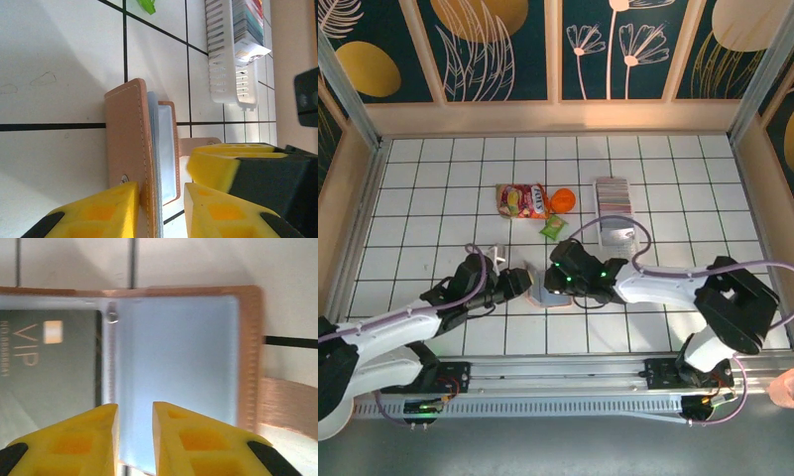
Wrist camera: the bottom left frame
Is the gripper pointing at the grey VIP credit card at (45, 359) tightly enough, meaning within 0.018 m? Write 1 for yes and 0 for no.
0

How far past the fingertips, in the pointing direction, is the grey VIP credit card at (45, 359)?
0.04 m along the approach axis.

